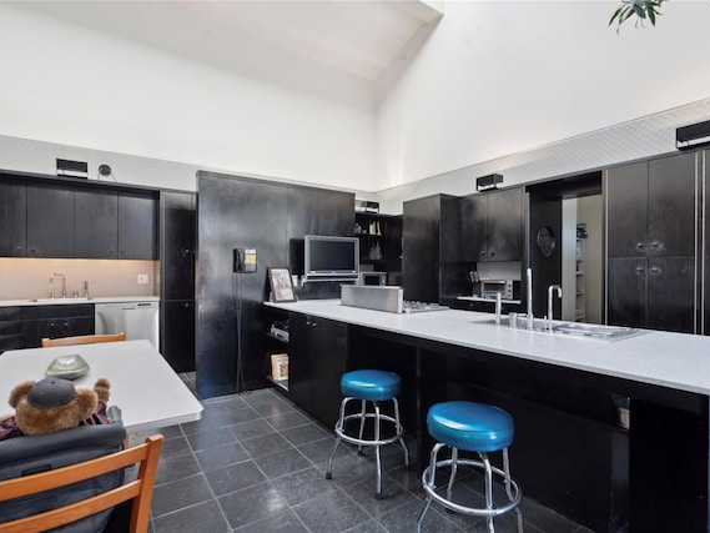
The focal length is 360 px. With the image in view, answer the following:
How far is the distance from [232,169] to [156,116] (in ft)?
3.75

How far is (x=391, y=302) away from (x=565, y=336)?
1.35 meters

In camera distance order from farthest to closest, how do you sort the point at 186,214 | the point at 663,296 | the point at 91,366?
the point at 186,214
the point at 663,296
the point at 91,366

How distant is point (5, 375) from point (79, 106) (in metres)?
3.98

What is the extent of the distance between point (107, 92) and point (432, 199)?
4.39 m

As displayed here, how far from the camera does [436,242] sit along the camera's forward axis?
16.5 ft

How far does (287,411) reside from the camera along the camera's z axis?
3.49 m

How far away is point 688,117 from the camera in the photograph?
3177 millimetres

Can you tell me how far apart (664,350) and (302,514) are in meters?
1.99

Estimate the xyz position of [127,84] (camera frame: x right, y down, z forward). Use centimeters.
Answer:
(-293, -235, 467)

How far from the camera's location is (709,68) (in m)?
3.08

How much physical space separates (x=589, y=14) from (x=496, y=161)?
5.73ft

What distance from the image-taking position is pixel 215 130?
5.28 meters

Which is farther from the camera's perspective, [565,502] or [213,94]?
[213,94]

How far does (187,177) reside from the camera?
16.4 feet

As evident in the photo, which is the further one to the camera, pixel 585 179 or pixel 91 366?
pixel 585 179

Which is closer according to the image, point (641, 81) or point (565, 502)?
point (565, 502)

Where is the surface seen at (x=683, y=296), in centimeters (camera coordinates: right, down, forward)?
(271, 25, 296)

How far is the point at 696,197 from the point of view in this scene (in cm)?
291

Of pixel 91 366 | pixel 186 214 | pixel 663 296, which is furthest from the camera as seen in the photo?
pixel 186 214

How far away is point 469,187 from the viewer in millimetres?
5202

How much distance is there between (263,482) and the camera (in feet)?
7.55

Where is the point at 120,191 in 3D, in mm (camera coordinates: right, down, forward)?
(-2957, -945, 4568)
